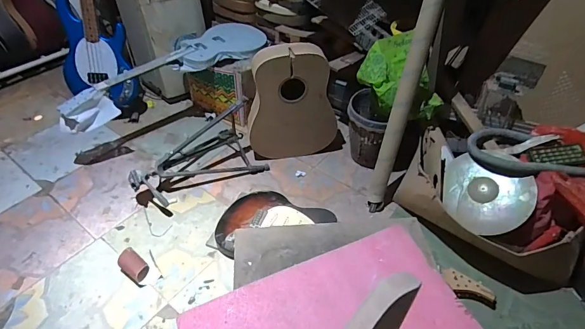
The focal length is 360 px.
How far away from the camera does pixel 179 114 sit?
5.987 ft

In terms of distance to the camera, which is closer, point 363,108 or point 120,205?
point 120,205

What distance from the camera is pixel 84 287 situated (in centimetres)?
116.6

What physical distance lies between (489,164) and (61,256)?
1.497 m

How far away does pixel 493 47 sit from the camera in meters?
1.433

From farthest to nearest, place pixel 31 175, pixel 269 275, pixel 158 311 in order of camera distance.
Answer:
1. pixel 31 175
2. pixel 158 311
3. pixel 269 275

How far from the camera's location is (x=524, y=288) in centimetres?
119.1

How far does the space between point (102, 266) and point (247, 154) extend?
694 mm

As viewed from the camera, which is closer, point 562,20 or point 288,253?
point 288,253

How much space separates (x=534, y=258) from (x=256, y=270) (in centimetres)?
85.5

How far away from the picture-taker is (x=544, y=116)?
136.8 cm

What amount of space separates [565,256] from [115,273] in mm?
1413

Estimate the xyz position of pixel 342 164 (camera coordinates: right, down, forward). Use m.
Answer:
(0.219, -0.001, 1.560)

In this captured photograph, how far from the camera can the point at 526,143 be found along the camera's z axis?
1.254 metres

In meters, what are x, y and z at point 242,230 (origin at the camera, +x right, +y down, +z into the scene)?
(-0.120, 0.158, 0.846)

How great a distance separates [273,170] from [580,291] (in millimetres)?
1155

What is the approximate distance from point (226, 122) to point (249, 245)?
0.924 meters

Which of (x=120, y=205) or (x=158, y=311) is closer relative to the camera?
(x=158, y=311)

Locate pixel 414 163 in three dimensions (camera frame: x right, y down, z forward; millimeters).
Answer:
(470, -4, 1368)

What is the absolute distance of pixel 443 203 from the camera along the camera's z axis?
1192 mm

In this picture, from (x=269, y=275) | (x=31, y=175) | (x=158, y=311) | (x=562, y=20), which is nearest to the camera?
(x=269, y=275)

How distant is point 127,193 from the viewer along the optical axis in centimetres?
143.4

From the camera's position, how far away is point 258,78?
1.327m
